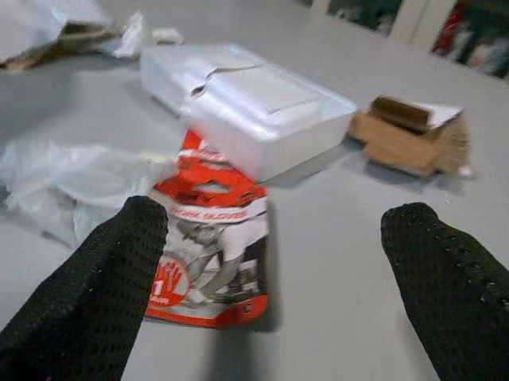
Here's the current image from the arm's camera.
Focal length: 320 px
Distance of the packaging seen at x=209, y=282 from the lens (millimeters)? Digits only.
141
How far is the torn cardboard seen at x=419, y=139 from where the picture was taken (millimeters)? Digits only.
236
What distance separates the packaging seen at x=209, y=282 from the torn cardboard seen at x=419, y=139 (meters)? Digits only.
0.189
